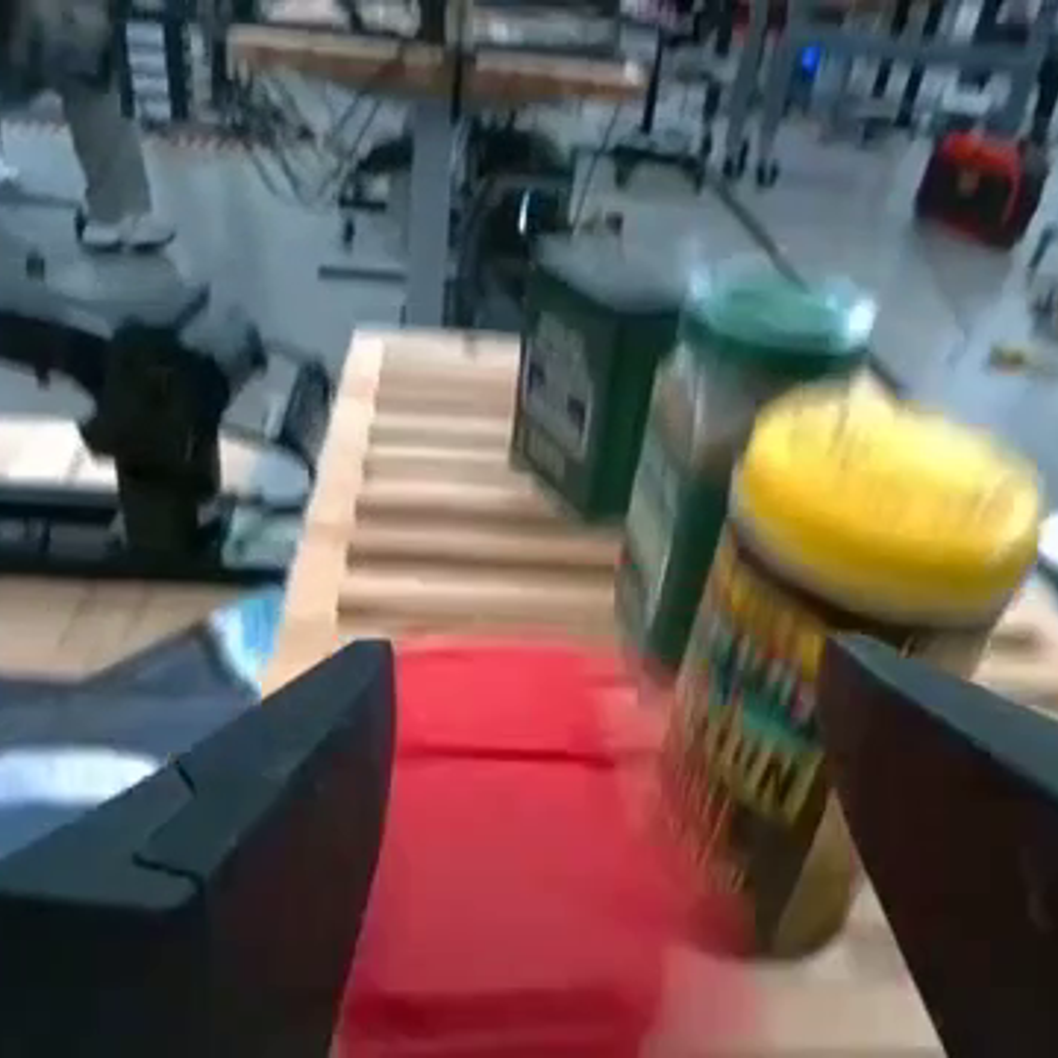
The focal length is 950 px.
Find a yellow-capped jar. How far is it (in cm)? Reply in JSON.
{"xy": [877, 545], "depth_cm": 14.4}
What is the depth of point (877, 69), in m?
5.14
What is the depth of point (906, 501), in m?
0.15
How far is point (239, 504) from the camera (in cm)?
57.2
